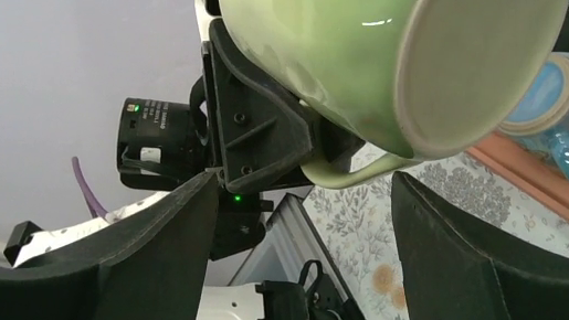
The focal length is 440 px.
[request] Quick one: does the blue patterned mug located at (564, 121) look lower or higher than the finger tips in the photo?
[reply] higher
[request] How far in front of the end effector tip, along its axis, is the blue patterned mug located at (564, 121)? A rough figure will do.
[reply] ~6 in
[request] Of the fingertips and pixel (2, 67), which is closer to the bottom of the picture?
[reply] the fingertips
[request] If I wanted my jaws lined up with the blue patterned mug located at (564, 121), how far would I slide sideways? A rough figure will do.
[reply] 8 in right
